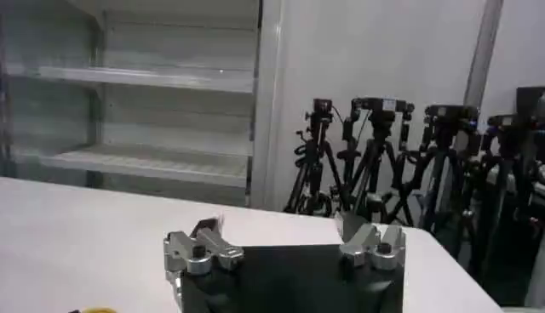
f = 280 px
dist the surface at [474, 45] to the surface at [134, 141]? 188.2 cm
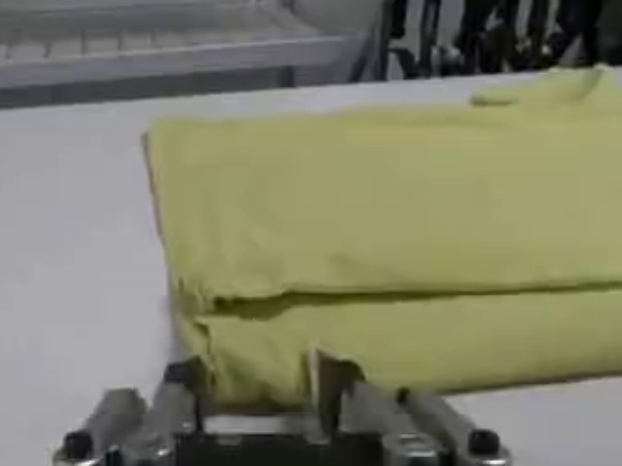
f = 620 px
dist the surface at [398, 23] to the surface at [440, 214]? 100.5 cm
